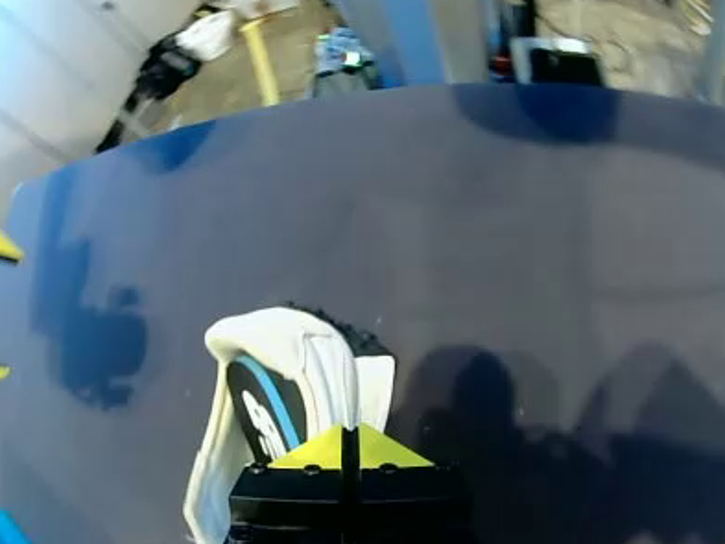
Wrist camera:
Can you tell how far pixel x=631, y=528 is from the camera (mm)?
172mm
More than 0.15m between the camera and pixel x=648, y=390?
yes
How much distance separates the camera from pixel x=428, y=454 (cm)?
23.7cm
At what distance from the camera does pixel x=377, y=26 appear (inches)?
23.3in
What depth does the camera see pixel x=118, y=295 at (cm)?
38.1cm
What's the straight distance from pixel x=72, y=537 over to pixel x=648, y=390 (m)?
0.619m
